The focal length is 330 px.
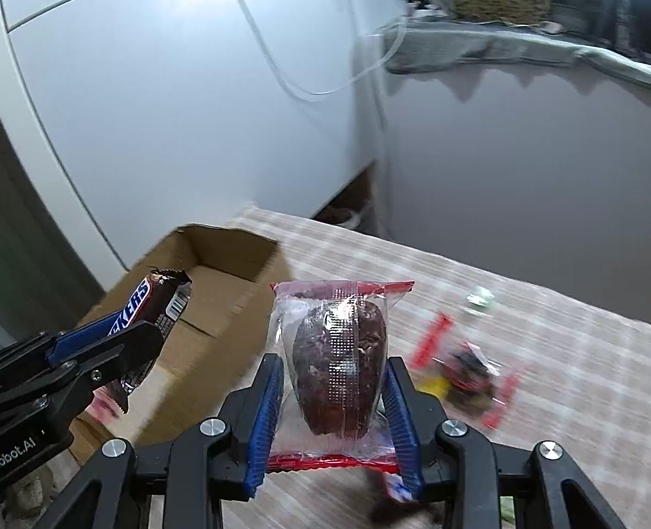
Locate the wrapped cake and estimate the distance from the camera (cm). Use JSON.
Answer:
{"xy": [340, 371], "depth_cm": 10.2}

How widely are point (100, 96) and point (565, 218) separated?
83.0 cm

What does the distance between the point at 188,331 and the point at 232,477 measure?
28.8 cm

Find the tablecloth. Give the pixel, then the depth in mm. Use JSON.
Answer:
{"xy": [596, 425], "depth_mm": 167}

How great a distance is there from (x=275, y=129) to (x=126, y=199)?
275 millimetres

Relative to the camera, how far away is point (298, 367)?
0.106 m

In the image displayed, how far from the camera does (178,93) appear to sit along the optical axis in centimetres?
36.6

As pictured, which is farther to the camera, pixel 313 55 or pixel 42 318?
pixel 313 55

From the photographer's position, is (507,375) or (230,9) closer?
(507,375)

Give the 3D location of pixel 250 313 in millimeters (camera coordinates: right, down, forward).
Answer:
(-61, 40, 264)

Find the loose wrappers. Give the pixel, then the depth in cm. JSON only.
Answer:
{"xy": [465, 375], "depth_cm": 20.7}

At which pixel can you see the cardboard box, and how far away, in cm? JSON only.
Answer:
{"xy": [218, 294], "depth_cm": 35.3}

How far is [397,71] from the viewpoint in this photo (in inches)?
23.98

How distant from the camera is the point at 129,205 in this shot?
362mm

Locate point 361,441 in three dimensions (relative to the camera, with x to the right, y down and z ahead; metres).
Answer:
(0.013, 0.063, 0.108)

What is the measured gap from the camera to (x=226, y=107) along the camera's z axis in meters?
0.435

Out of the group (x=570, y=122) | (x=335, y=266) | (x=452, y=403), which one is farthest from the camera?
(x=570, y=122)

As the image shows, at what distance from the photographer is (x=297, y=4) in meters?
0.454

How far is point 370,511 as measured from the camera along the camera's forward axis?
0.172m

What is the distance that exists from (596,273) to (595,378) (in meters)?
0.570

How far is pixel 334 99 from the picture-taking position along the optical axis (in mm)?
620
